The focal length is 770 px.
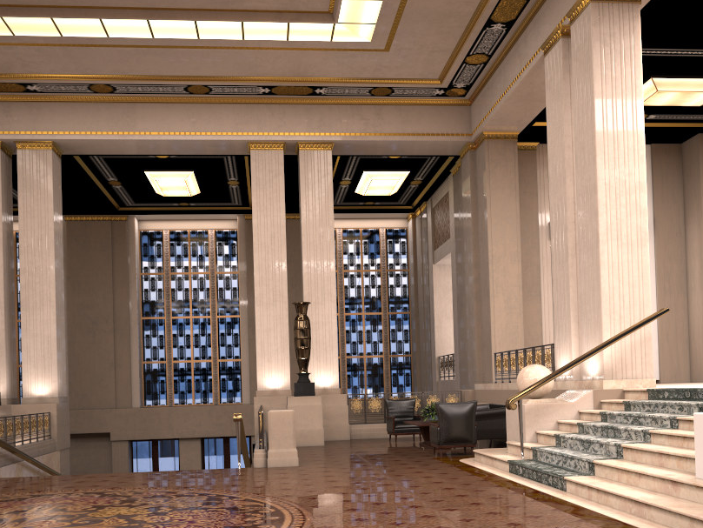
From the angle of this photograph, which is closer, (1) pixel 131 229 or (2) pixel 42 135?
(2) pixel 42 135

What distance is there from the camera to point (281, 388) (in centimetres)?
1599

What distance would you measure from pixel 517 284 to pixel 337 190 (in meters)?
7.05

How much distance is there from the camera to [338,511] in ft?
21.5

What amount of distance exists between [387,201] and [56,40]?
11.0 m

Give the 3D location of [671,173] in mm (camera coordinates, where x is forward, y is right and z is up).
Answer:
(17696, 7184, 1998)

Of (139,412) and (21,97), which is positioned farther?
(139,412)

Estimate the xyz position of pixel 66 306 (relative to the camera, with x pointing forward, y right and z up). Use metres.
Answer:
(22.36, -8.32, -1.24)

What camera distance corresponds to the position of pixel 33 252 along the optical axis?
52.2ft

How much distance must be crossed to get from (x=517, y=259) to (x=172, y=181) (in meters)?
8.70

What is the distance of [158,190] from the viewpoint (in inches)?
806

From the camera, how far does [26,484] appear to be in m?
9.41

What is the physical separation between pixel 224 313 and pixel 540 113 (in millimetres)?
11737

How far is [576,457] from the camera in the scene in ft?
25.6

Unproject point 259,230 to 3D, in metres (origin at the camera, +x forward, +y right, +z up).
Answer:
(16.48, -1.95, 0.70)

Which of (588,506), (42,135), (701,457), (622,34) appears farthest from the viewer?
(42,135)

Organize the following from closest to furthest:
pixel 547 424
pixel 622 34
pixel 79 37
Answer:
pixel 547 424
pixel 622 34
pixel 79 37

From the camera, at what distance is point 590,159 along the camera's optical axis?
10789 millimetres

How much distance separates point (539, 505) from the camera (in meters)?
6.55

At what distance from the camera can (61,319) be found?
16119mm

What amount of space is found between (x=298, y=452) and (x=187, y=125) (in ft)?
24.6

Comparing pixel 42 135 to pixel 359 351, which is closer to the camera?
pixel 42 135

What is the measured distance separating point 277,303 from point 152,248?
8.59m
